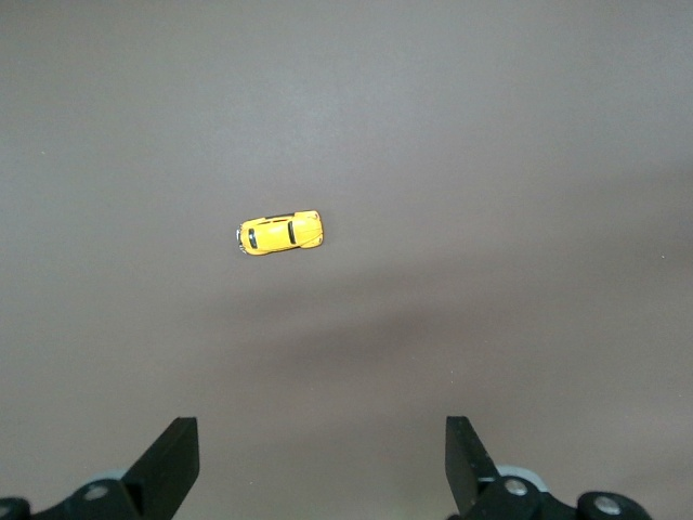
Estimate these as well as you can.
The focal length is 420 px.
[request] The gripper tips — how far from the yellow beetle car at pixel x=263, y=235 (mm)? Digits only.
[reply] 387
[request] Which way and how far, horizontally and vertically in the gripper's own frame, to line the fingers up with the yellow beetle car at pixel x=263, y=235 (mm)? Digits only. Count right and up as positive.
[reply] (-98, 67)
